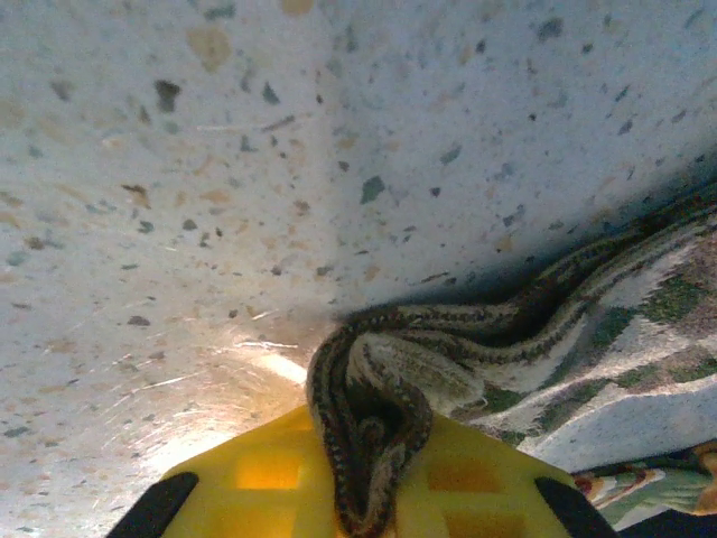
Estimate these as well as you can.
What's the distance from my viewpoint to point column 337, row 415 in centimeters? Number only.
7.6
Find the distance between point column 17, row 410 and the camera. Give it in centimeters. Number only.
7.2
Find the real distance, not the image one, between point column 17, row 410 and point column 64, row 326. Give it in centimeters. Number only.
2.3
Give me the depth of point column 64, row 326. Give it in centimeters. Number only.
6.2
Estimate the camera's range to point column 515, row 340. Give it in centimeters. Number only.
8.8
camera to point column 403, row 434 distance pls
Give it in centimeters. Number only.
7.5
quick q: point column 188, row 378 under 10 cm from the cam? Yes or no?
yes
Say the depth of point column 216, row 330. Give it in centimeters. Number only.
7.2
